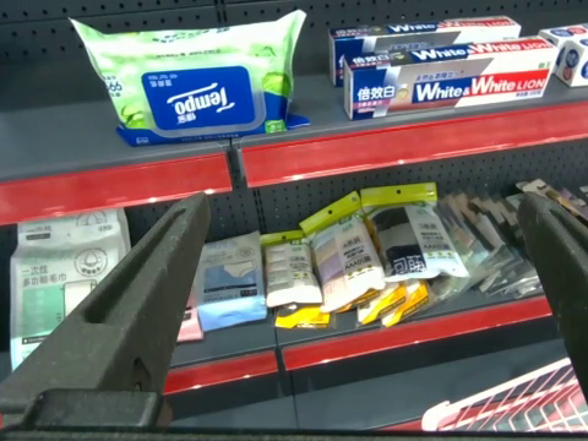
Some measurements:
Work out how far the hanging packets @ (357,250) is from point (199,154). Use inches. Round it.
16
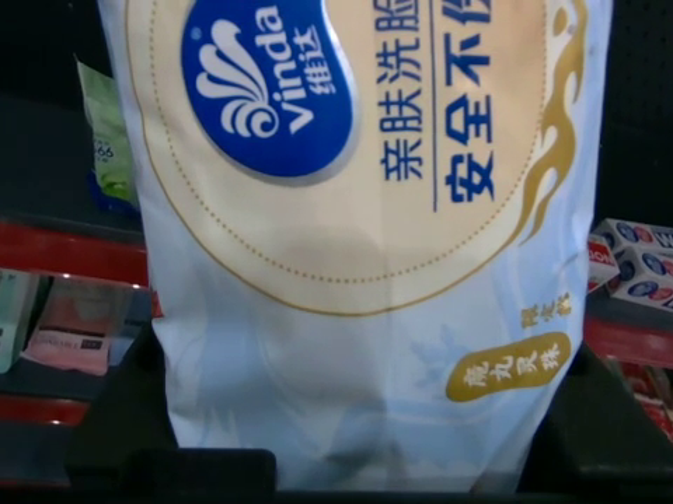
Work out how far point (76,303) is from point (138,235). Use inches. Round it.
16
